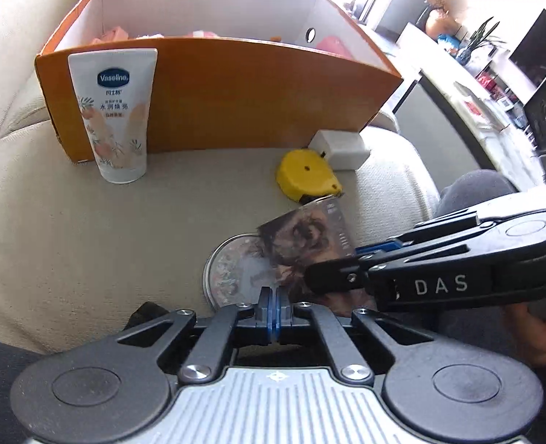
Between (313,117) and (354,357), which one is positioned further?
(313,117)

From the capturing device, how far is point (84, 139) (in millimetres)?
166

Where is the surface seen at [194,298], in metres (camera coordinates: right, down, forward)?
(-0.055, 0.052, 0.176)

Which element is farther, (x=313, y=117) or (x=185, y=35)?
(x=185, y=35)

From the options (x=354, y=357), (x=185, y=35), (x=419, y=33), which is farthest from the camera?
(x=419, y=33)

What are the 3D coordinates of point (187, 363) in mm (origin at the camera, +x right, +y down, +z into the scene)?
(-23, 37, 62)

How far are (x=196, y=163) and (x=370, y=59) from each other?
0.205m

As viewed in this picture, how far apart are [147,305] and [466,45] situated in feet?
8.520

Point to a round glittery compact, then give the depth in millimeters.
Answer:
(235, 269), 188 millimeters

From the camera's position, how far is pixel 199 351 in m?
0.067

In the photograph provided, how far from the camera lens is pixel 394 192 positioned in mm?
285

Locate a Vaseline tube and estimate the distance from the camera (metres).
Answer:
(112, 116), 0.136 metres

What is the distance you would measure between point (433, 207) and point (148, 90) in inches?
12.91

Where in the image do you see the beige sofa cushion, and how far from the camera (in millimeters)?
[94, 222], 174 millimeters

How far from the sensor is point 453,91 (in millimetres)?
600

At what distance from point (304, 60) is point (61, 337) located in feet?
0.834

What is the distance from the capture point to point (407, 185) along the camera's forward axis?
11.80 inches

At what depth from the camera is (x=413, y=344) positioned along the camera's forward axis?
7.1 cm

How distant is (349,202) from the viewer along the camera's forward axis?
0.255 meters

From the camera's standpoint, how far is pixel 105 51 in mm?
102
